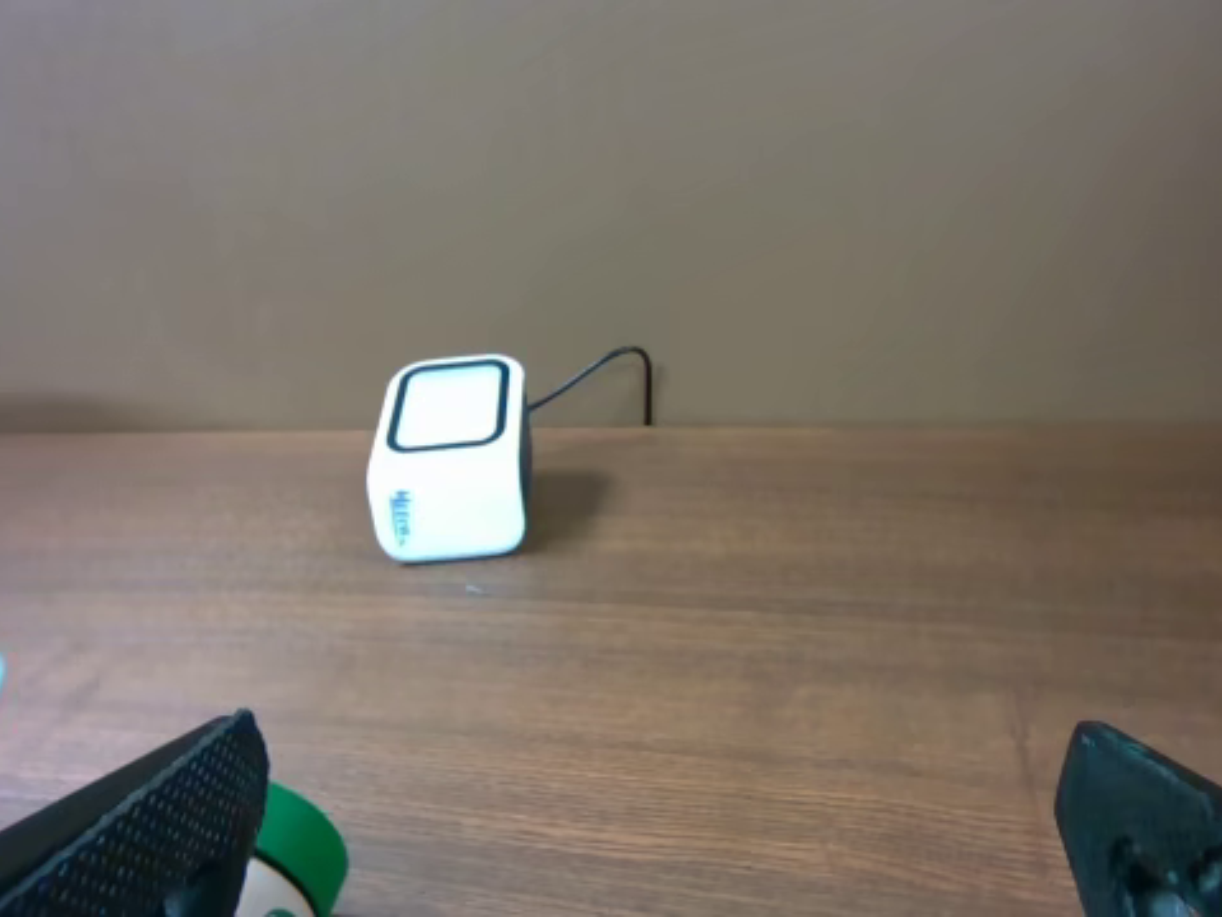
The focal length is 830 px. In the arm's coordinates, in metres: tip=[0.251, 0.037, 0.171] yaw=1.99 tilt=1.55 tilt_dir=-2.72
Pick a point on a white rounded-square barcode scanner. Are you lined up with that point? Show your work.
White rounded-square barcode scanner: pixel (451, 454)
Going straight down, the gripper lands: below the image
Error right in the image ≈ -0.136 m
Error up in the image ≈ 0.364 m
Image right, in the arm's axes = (cos(yaw), sin(yaw)) = (cos(1.99), sin(1.99)) = (-0.407, 0.913)
Image up, in the arm's axes = (-sin(yaw), cos(yaw)) = (-0.913, -0.407)
Move = error right × image right + error up × image up = -0.136 × (-0.407, 0.913) + 0.364 × (-0.913, -0.407) = (-0.277, -0.272) m
New position = tip + move = (0.251, 0.037) + (-0.277, -0.272) = (-0.026, -0.235) m
Distance to move = √((-0.277)² + (-0.272)²) = 0.388 m
Lined up (within 0.02 m)? 0.388 ≥ 0.02, so no
